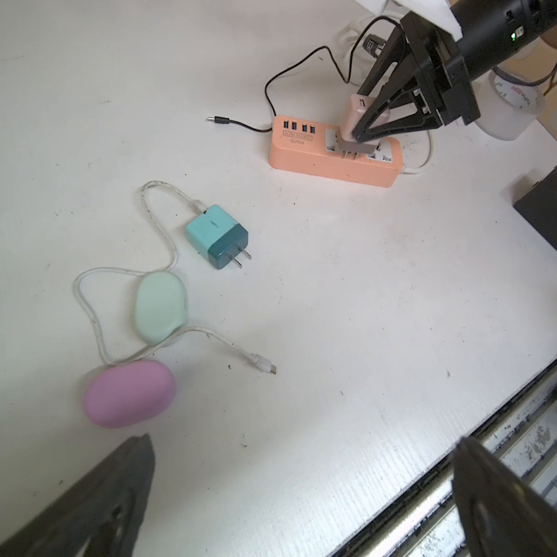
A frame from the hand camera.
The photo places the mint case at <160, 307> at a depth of 257 mm.
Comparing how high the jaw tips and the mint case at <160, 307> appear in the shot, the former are lower.
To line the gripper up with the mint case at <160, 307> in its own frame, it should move 116 mm left and 49 mm down.
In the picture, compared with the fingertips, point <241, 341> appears higher.
